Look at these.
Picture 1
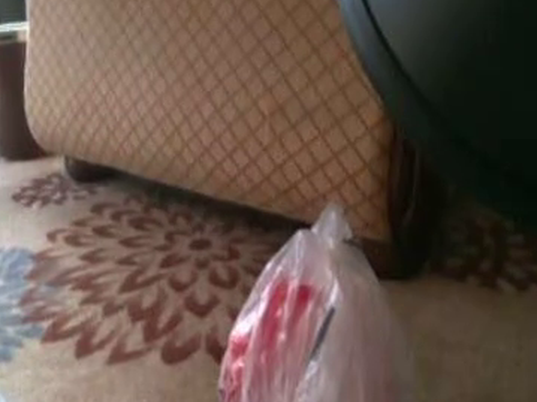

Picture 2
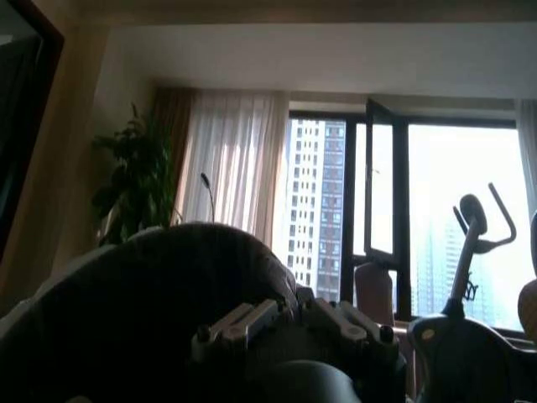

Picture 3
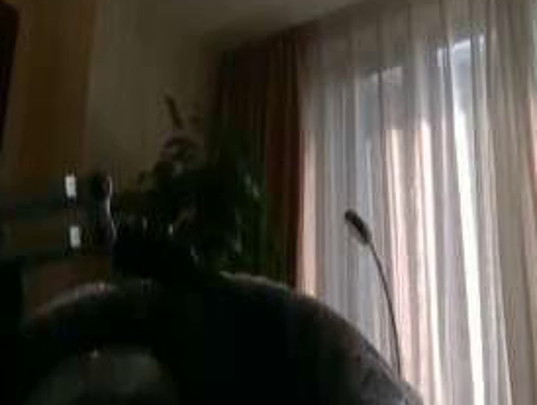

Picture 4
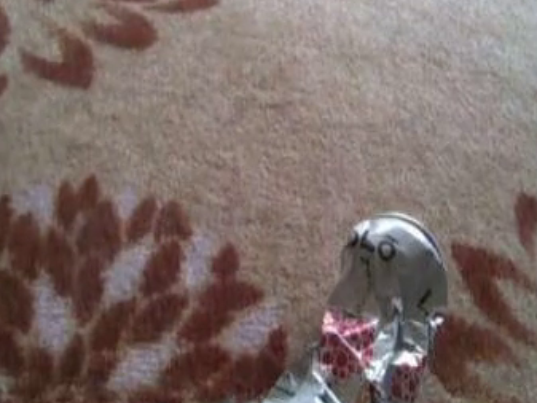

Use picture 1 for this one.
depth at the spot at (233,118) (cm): 71.4
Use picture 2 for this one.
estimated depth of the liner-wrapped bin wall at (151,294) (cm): 21.7
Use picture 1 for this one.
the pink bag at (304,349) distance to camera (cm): 32.2
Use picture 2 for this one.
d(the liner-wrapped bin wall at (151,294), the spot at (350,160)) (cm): 320.3
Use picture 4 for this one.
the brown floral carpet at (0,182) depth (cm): 28.1
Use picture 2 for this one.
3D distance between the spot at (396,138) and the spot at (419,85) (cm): 53.9
